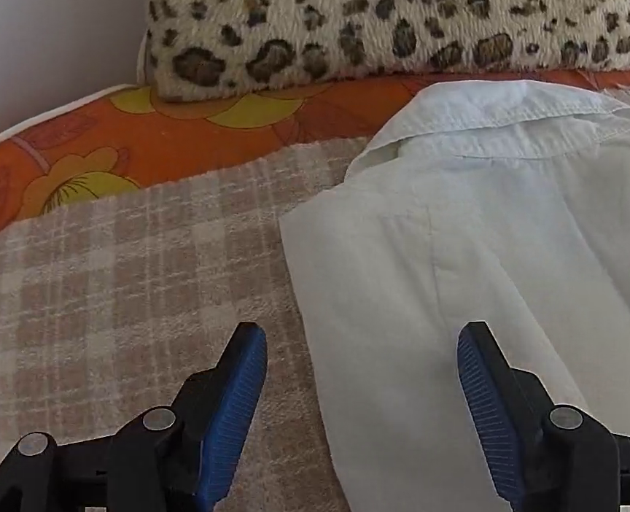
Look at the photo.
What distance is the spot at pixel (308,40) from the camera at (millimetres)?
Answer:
about 199 millimetres
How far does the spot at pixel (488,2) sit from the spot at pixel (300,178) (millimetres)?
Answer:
about 143 millimetres
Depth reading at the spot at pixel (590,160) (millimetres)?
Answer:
about 172 millimetres
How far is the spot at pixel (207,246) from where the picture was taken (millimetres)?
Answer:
about 168 millimetres
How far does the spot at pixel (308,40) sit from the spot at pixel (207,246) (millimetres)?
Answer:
about 112 millimetres
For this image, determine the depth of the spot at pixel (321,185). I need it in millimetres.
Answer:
about 181 millimetres
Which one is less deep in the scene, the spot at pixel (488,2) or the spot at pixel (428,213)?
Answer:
the spot at pixel (428,213)
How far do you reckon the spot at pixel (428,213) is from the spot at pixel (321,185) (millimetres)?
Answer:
about 49 millimetres
